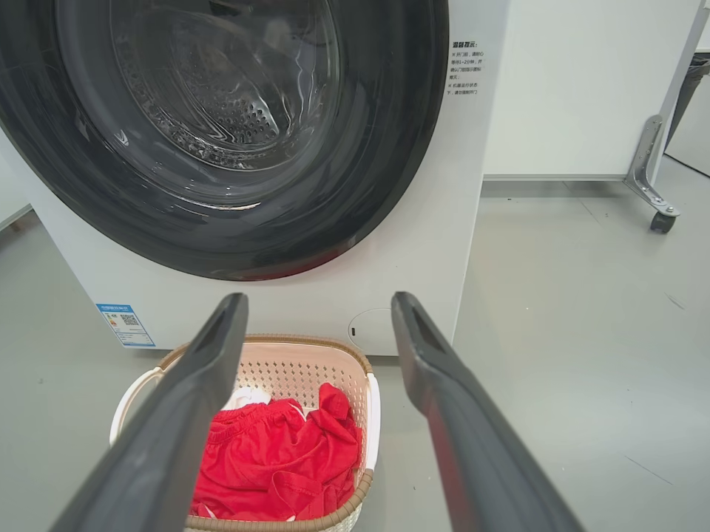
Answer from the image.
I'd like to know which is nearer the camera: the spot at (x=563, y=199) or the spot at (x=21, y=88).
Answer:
The spot at (x=21, y=88).
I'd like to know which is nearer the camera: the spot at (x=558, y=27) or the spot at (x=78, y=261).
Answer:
The spot at (x=78, y=261).
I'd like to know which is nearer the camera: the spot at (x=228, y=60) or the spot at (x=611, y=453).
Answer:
The spot at (x=228, y=60).
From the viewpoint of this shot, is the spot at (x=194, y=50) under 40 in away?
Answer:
Yes.
